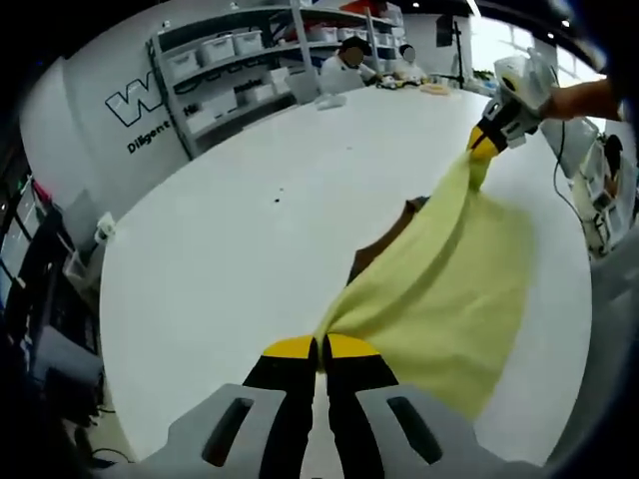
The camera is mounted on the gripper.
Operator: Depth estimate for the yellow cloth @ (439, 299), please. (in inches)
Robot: Somewhere near 7 inches.
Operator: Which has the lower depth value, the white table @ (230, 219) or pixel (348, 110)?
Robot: The white table @ (230, 219) is nearer the lens.
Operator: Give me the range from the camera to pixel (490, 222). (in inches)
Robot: I'd estimate 9 inches.
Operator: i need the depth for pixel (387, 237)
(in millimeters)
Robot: 267 millimeters from the camera.
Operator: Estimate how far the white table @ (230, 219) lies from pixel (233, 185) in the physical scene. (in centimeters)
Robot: It's about 13 centimeters.
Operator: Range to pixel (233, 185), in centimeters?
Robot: Its depth is about 45 centimeters.
